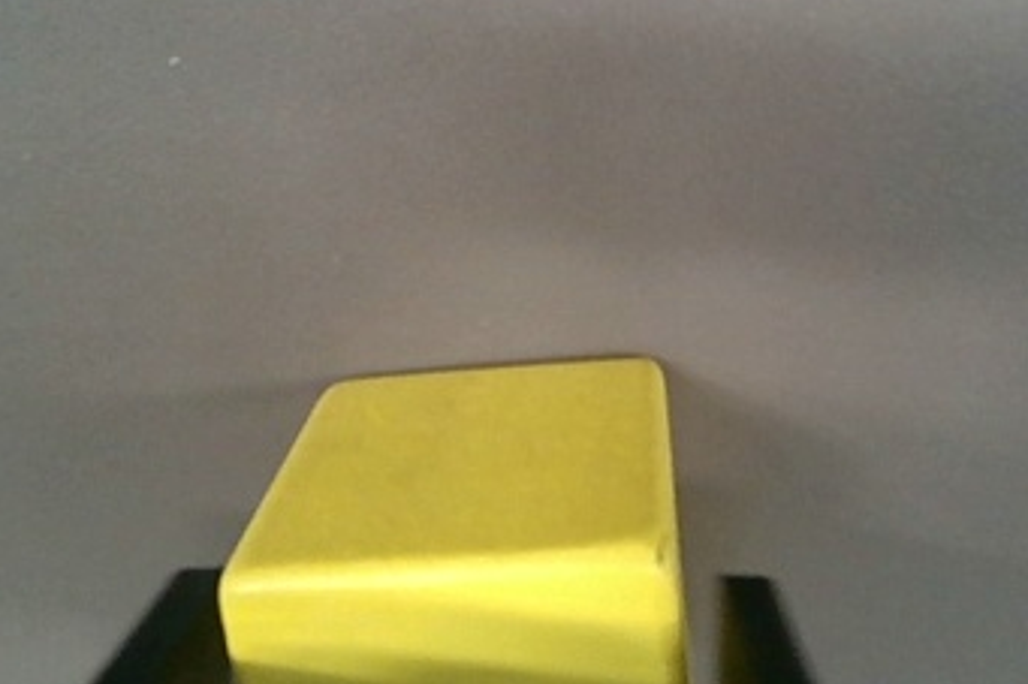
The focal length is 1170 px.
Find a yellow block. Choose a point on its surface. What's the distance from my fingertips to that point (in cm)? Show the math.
Where the fingertips would meet: pixel (482, 631), depth ≈ 16.4 cm
Yellow block: pixel (453, 601), depth ≈ 12.5 cm
Ahead = object depth − fingertip depth = 12.5 − 16.4 = -3.9 cm
Right of the fingertips ≈ -0.1 cm
Down from the fingertips ≈ -1.7 cm
Total distance = √(ahead² + right² + down²) = √((-3.9)² + (-0.1)² + (-1.7)²) = 4.3 cm
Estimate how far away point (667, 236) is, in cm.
16.2
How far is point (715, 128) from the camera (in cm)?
15.7
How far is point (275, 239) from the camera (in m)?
0.165
